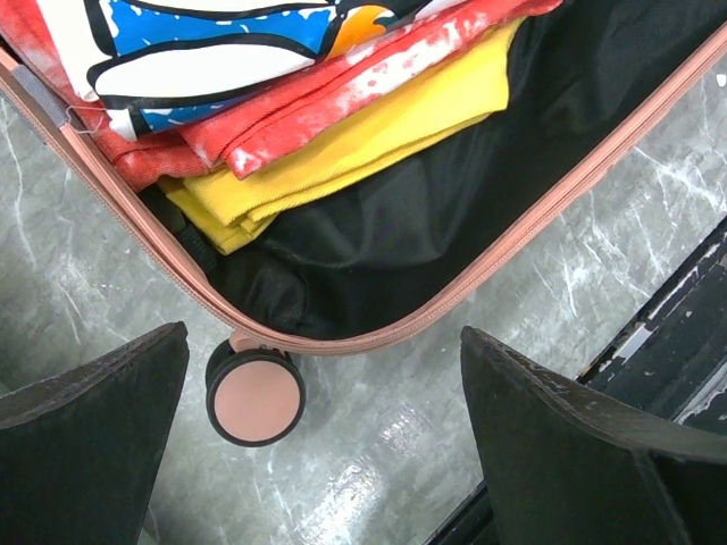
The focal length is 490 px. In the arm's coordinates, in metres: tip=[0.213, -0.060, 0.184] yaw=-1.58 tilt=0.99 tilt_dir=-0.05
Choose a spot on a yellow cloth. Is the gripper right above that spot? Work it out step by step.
Yellow cloth: pixel (448, 99)
Going straight down, the gripper lands at: (316, 330)
Error right in the picture ≈ 0.073 m
Error up in the picture ≈ 0.133 m
Picture right, in the arm's axes = (cos(yaw), sin(yaw)) = (cos(-1.58), sin(-1.58)) = (-0.009, -1.000)
Picture up, in the arm's axes = (-sin(yaw), cos(yaw)) = (1.000, -0.009)
Move = error right × picture right + error up × picture up = 0.073 × (-0.009, -1.000) + 0.133 × (1.000, -0.009) = (0.132, -0.074) m
New position = tip + move = (0.213, -0.060) + (0.132, -0.074) = (0.345, -0.134) m
Length of the move = √(0.132² + (-0.074)²) = 0.151 m
Lined up (within 0.02 m)? 0.151 ≥ 0.02, so no
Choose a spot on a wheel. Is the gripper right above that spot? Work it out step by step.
Wheel: pixel (253, 380)
Going straight down, the gripper lands at: (316, 330)
Error right in the picture ≈ -0.034 m
Error up in the picture ≈ -0.028 m
Picture right, in the arm's axes = (cos(yaw), sin(yaw)) = (cos(-1.58), sin(-1.58)) = (-0.009, -1.000)
Picture up, in the arm's axes = (-sin(yaw), cos(yaw)) = (1.000, -0.009)
Move = error right × picture right + error up × picture up = -0.034 × (-0.009, -1.000) + (-0.028) × (1.000, -0.009) = (-0.028, 0.034) m
New position = tip + move = (0.213, -0.060) + (-0.028, 0.034) = (0.185, -0.026) m
Length of the move = √((-0.028)² + 0.034²) = 0.044 m
Lined up (within 0.02 m)? 0.044 ≥ 0.02, so no
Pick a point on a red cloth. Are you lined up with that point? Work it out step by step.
Red cloth: pixel (270, 125)
Going straight down, the gripper lands at: (316, 330)
Error right in the picture ≈ -0.024 m
Error up in the picture ≈ 0.096 m
Picture right, in the arm's axes = (cos(yaw), sin(yaw)) = (cos(-1.58), sin(-1.58)) = (-0.009, -1.000)
Picture up, in the arm's axes = (-sin(yaw), cos(yaw)) = (1.000, -0.009)
Move = error right × picture right + error up × picture up = -0.024 × (-0.009, -1.000) + 0.096 × (1.000, -0.009) = (0.096, 0.023) m
New position = tip + move = (0.213, -0.060) + (0.096, 0.023) = (0.309, -0.037) m
Length of the move = √(0.096² + 0.023²) = 0.099 m
Lined up (within 0.02 m)? 0.099 ≥ 0.02, so no
